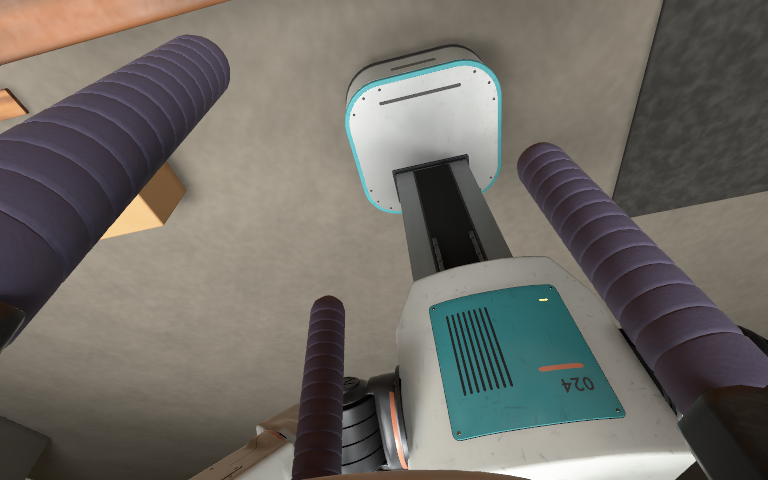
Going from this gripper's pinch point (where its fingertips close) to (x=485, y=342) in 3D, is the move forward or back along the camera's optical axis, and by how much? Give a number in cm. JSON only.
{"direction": "forward", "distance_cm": 33.0}

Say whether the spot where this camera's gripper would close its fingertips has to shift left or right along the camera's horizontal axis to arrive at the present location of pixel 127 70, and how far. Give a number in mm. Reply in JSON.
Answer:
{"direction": "left", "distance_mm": 42}

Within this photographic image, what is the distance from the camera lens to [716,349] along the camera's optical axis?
62 mm

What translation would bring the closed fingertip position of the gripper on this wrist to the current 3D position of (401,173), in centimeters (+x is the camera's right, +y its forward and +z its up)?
(6.9, 107.3, 21.1)

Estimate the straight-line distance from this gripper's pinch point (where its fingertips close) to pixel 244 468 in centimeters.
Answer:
34.8

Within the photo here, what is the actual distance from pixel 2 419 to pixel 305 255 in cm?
305.1

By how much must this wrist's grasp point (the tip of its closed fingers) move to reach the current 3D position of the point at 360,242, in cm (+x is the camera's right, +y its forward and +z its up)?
(-11.1, 164.1, -3.1)

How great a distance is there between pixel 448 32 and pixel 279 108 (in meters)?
0.66

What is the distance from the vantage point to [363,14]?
113.7cm

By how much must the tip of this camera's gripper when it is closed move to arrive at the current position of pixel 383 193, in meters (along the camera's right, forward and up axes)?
(0.006, 1.145, 0.152)

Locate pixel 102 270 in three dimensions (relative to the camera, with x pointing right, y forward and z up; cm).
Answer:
(-144.7, 180.5, -15.7)

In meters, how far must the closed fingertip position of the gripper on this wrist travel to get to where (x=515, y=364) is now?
0.39

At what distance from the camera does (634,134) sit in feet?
4.77

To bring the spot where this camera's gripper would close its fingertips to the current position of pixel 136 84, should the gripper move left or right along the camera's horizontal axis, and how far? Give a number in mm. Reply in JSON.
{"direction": "left", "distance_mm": 37}

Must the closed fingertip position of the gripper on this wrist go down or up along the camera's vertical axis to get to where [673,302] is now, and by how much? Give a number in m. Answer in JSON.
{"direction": "down", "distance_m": 0.031}

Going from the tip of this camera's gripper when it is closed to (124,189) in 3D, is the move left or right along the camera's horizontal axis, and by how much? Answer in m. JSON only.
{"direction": "left", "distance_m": 0.032}

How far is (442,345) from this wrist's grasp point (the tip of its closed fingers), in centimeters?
39.6

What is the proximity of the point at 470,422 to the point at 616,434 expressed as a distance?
0.488 ft

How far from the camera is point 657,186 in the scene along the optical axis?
163.4 cm

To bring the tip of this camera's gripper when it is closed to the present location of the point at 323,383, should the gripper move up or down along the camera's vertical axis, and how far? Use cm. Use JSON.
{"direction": "down", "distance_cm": 7.5}
